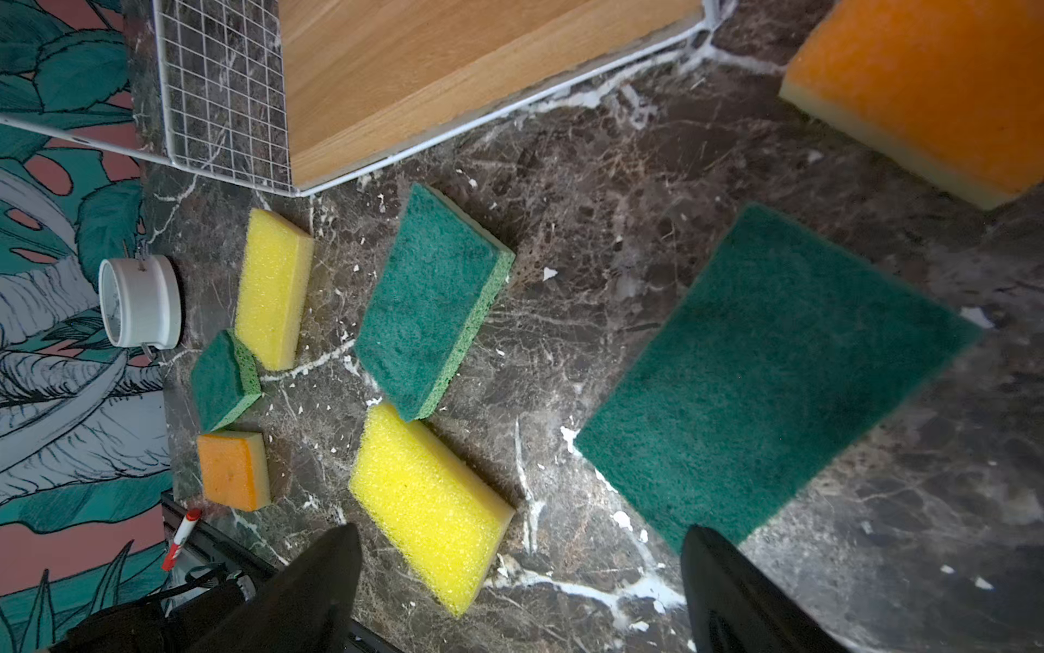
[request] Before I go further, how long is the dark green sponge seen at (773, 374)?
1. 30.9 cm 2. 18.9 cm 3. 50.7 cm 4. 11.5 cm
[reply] 4.
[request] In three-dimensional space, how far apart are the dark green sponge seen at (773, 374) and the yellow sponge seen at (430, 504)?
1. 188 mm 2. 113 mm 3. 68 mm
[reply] 1.
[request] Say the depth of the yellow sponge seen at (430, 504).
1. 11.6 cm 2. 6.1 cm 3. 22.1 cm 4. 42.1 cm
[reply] 3.
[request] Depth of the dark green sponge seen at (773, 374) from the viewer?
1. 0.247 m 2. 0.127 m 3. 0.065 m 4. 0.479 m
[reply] 2.
